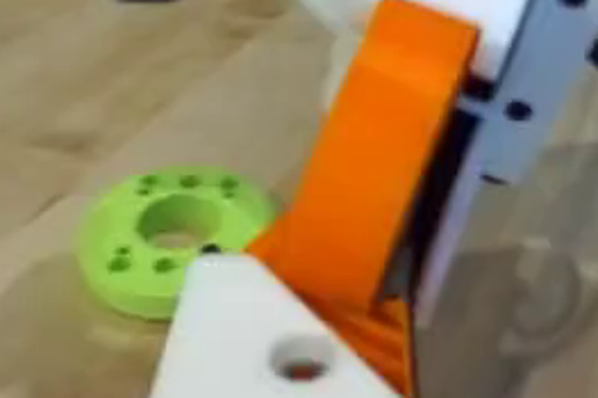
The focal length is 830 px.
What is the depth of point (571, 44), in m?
0.212
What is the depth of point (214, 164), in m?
0.445
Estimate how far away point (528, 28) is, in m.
0.208
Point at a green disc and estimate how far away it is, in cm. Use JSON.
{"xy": [180, 214], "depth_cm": 39.8}
